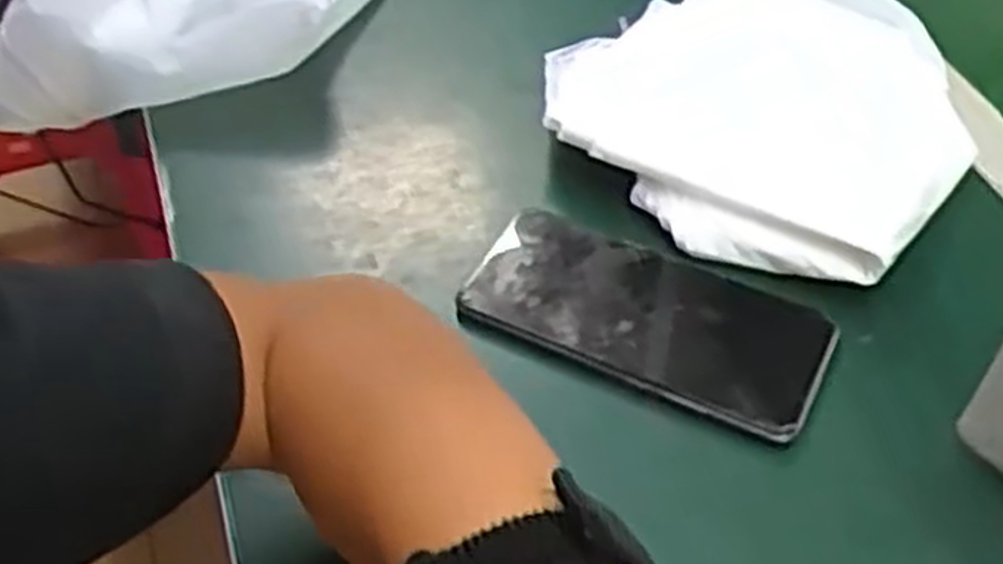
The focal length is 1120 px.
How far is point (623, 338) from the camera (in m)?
0.490
